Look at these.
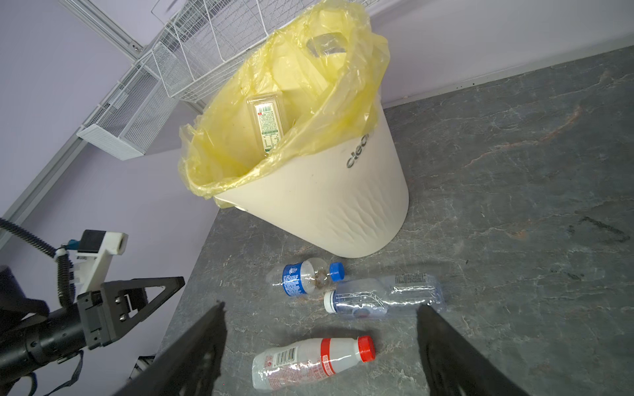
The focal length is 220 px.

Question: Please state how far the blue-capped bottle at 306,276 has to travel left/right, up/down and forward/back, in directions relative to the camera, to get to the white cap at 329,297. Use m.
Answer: 0.039 right, then 0.022 down, then 0.031 back

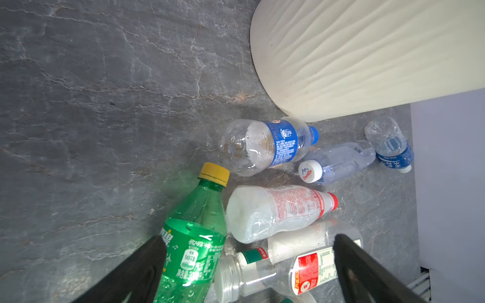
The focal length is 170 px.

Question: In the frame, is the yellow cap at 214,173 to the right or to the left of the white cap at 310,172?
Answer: left

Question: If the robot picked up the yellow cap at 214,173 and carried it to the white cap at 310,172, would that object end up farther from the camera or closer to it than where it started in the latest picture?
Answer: farther

